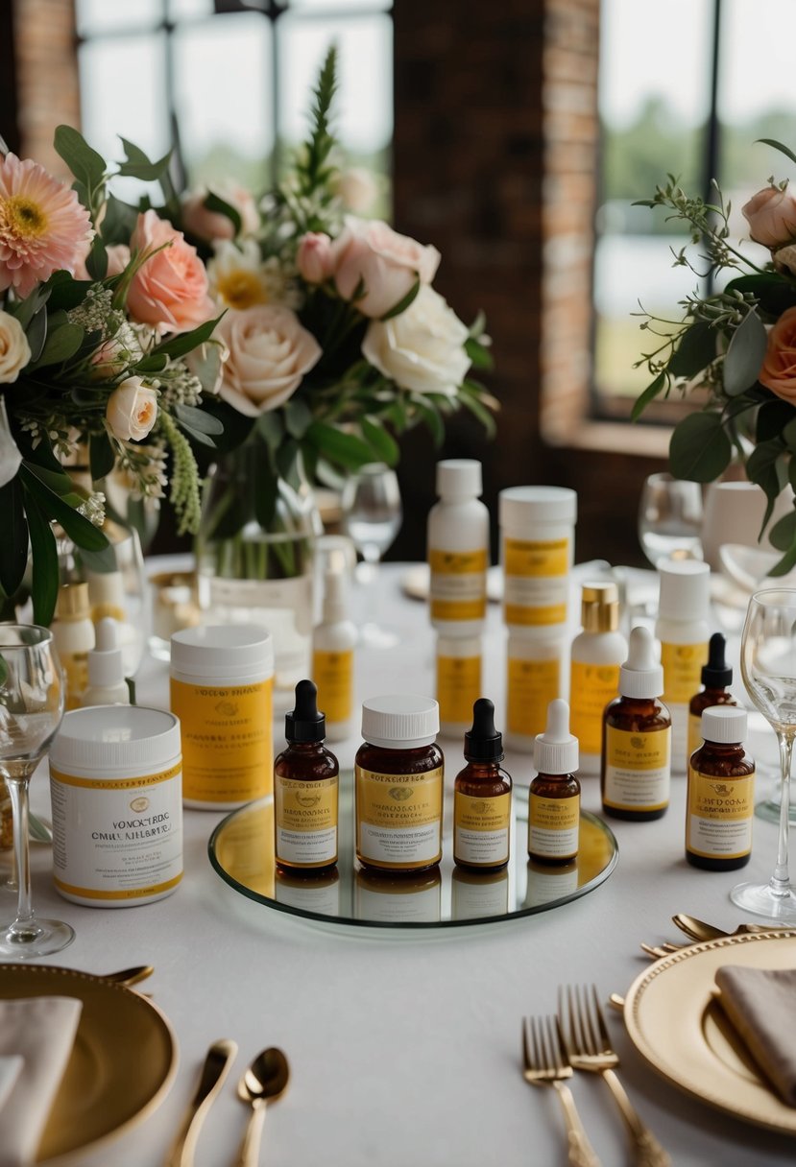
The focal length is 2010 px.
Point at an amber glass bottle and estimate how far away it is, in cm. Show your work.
Location: (638, 739)
Opposite edges: (633, 819), (639, 627)
Size in pixels = sqrt((639 - 633)**2 + (819 - 627)**2) = 192 px
Physical size ~ 11.1 cm
Depth = focal length * physical size / size in pixels = 2010 * 11.1 / 192 = 116.2 cm
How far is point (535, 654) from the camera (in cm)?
129.7
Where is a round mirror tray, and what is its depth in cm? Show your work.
Location: (405, 890)
Opposite edges: (212, 865), (605, 879)
Size in pixels = sqrt((605 - 212)**2 + (879 - 865)**2) = 393 px
Physical size ~ 20.9 cm
Depth = focal length * physical size / size in pixels = 2010 * 20.9 / 393 = 106.9 cm
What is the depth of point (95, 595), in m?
1.35
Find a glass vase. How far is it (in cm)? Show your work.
Location: (259, 561)
Opposite edges: (236, 452), (292, 703)
Size in pixels = sqrt((292 - 236)**2 + (703 - 452)**2) = 257 px
Physical size ~ 17.8 cm
Depth = focal length * physical size / size in pixels = 2010 * 17.8 / 257 = 139.2 cm
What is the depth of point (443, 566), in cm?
131.5
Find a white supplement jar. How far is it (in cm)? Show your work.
Location: (117, 805)
Opposite edges: (114, 906), (117, 705)
Size in pixels = sqrt((117 - 114)**2 + (906 - 705)**2) = 201 px
Physical size ~ 10.6 cm
Depth = focal length * physical size / size in pixels = 2010 * 10.6 / 201 = 106.0 cm
